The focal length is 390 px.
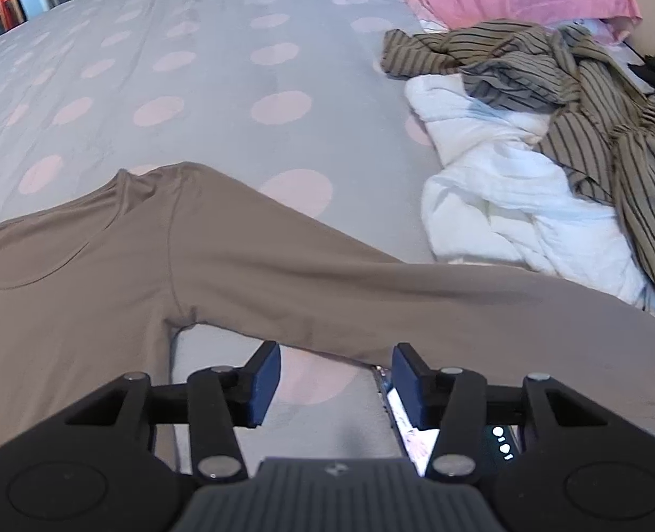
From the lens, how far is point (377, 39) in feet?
1.815

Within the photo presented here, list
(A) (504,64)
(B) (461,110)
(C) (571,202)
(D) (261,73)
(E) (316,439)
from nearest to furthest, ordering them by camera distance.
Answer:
(E) (316,439)
(C) (571,202)
(A) (504,64)
(B) (461,110)
(D) (261,73)

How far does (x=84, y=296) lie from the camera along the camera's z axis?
0.308 metres

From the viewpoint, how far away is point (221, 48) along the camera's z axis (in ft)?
1.864

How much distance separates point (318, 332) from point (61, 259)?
26.9 cm

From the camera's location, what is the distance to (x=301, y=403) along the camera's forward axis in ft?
0.860

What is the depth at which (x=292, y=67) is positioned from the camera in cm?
50.9

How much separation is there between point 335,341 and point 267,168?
200 mm

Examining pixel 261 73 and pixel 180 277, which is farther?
pixel 261 73

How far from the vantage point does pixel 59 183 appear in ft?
1.342

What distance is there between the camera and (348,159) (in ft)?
1.288

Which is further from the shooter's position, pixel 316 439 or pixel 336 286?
pixel 336 286

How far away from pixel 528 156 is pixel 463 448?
302mm

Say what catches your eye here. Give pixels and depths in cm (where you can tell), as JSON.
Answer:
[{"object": "lit phone", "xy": [425, 435]}, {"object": "shirt", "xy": [51, 302], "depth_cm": 30.6}]

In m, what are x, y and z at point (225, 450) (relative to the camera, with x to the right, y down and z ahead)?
(-0.018, 0.032, 0.062)

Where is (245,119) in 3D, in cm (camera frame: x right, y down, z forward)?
(-9.7, -17.2, 44.4)

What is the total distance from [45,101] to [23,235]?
1.177 ft

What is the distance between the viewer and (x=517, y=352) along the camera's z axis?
0.261 metres
